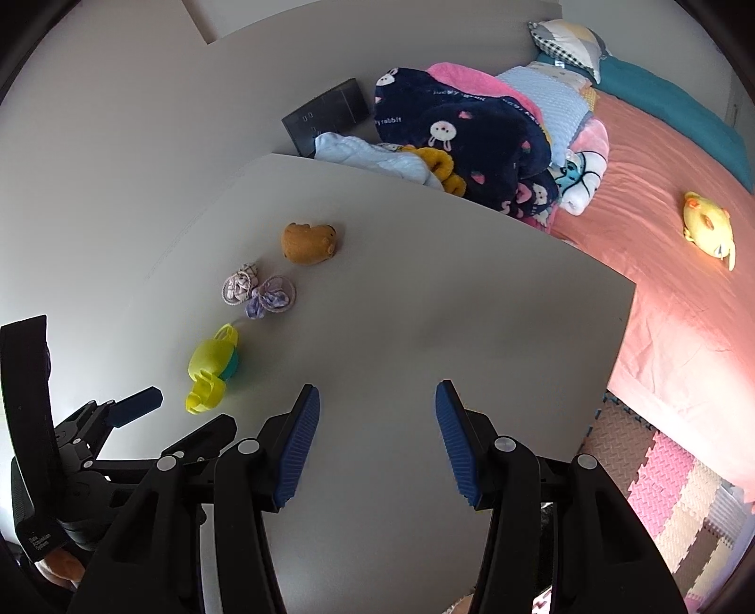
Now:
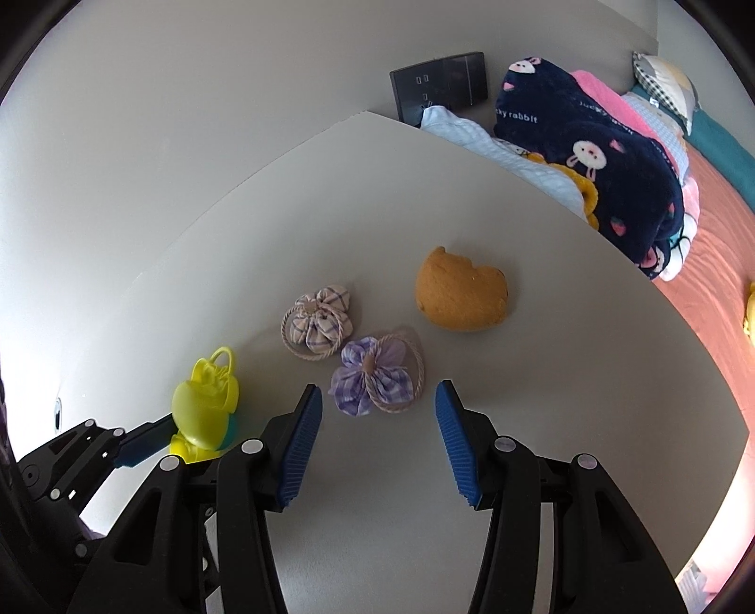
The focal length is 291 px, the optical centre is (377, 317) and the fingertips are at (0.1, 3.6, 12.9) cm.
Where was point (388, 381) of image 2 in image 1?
[272, 297]
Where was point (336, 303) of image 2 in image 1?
[248, 270]
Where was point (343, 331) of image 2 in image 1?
[252, 282]
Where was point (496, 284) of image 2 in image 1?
[322, 231]
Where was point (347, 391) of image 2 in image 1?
[251, 306]
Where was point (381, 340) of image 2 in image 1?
[269, 279]
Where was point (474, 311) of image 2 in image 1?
[308, 248]
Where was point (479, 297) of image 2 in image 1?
[309, 240]
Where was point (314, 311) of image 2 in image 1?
[236, 277]
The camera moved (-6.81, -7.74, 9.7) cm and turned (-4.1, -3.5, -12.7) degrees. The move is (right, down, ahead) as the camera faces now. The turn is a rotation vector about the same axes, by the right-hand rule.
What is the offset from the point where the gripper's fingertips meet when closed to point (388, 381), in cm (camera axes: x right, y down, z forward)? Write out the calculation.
Match in image 1: (272, 297)
Lens distortion: small
Without the rotation = (272, 297) rotated by (4.1, 3.5, 12.7) degrees = (300, 256)
Shift in y = 256 - 381 = -125 px
Pixels from centre = 256 - 317 = -61 px
Depth = (focal length * move down - pixels from centre * move ahead) / shift = (291 * (-7.74) - (-61) * 9.7) / (-125) = (-2252.34 - (-591.7)) / (-125) = -1660.64 / (-125) = 13.3 cm
Right of the camera = (x - centre x) * depth / focal length = (388 - 377) * 13.3 / 291 = 0.5 cm
Down from the camera = (y - centre y) * depth / focal length = (381 - 317) * 13.3 / 291 = 2.9 cm
From the fingertips = (right, down, depth) - fingertips = (0.5, 2.9, 13.3) - (0.1, 3.6, 12.9) = (0.4, -0.7, 0.4) cm
Would the fingertips close on that exact spot? maybe
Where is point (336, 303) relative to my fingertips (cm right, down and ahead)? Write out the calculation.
Match in image 1: (248, 270)
Lens distortion: too large to triangulate
Estimated depth: about 15.0 cm
Right of the camera = (x - centre x) * depth / focal length = (336 - 377) * 15.0 / 291 = -2.1 cm
Down from the camera = (y - centre y) * depth / focal length = (303 - 317) * 15.0 / 291 = -0.7 cm
From the fingertips = (right, down, depth) - fingertips = (-2.1, -0.7, 15.0) - (0.1, 3.6, 12.9) = (-2.2, -4.3, 2.1) cm
Would the fingertips close on that exact spot? no
